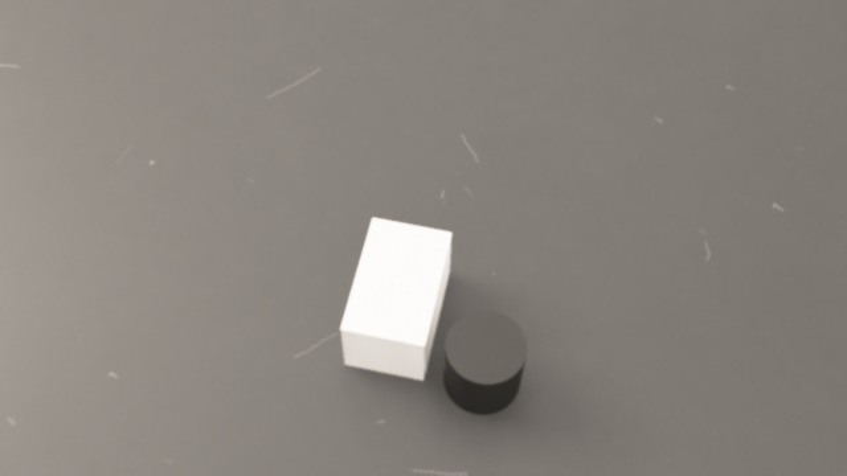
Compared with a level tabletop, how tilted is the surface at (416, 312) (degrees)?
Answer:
0°
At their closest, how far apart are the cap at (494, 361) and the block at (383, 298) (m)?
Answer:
0.007 m
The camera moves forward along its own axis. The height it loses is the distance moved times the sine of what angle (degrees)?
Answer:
58°
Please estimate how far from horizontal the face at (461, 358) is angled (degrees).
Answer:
0°
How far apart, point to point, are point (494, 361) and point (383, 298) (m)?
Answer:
0.050 m
